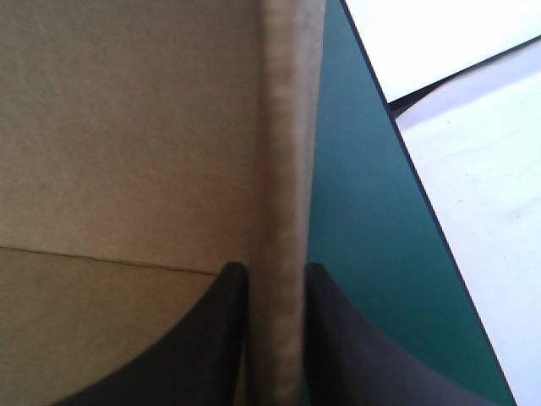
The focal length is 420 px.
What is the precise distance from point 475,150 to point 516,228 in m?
0.06

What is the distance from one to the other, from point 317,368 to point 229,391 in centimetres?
2.0

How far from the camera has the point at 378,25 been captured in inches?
9.32

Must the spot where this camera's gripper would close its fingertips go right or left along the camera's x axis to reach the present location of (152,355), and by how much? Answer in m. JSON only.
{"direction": "left", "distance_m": 0.022}

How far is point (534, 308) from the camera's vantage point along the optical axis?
10.58 inches

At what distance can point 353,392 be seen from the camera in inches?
2.47

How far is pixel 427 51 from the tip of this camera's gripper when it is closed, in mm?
184

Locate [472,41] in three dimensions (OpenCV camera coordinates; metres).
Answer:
(0.116, -0.081, 0.242)

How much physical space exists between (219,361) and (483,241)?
24.2 cm

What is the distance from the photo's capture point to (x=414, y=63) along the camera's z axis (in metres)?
0.24

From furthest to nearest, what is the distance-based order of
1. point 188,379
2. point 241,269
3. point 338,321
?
point 241,269 > point 338,321 > point 188,379

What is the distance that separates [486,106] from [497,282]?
11.2 centimetres

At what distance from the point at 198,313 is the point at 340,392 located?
36 millimetres

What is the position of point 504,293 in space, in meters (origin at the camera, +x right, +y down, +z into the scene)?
(0.149, 0.070, 0.268)

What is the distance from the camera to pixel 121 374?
67mm

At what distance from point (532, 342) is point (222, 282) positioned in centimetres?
25.6

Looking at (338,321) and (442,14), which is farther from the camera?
(442,14)

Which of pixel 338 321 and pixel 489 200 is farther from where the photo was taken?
pixel 489 200

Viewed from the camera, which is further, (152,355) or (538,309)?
(538,309)

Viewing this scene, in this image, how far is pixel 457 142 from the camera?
259 mm

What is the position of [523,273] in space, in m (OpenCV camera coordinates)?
(0.162, 0.057, 0.268)

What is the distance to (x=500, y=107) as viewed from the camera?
0.840 feet

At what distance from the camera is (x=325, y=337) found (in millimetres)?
83

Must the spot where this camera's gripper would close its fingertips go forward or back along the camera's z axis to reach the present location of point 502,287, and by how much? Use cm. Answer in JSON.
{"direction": "forward", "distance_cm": 14.6}

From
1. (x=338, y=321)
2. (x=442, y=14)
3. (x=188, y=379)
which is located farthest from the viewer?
(x=442, y=14)

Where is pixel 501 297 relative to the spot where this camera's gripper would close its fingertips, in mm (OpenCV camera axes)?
(147, 40, 146)

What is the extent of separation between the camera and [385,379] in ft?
0.22
